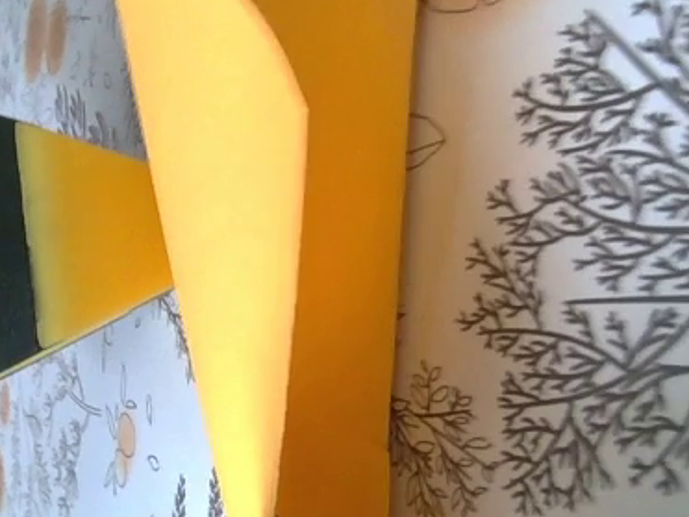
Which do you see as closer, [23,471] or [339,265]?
[339,265]

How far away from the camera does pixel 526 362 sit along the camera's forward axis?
0.259ft

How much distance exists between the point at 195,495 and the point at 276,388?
7.1 cm

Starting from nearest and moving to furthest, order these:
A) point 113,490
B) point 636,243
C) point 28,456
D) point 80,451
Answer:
1. point 636,243
2. point 113,490
3. point 80,451
4. point 28,456

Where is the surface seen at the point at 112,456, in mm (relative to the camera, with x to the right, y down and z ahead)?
(-62, 53, 187)

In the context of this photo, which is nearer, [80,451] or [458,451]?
[458,451]

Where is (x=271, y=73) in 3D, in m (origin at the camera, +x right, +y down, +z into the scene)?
(-0.008, -0.021, 0.082)

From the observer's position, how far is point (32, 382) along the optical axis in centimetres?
26.9

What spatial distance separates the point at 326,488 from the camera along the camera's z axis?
9.1 centimetres

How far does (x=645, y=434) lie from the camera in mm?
68

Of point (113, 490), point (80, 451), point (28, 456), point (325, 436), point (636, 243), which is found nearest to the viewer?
point (636, 243)

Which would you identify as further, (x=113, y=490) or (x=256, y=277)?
(x=113, y=490)

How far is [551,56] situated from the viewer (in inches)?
3.10

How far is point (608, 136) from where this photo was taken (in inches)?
2.87

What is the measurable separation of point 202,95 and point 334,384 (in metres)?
0.040

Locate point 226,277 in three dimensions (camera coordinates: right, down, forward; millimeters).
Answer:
(-15, 2, 92)

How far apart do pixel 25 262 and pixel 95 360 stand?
10.3 cm

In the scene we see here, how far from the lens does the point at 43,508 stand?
0.809ft

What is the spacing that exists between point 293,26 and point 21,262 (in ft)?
0.184

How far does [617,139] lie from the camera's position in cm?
7.2

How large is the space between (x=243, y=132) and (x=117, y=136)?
4.84 inches

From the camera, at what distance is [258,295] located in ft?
0.289

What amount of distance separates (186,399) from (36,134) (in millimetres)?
66
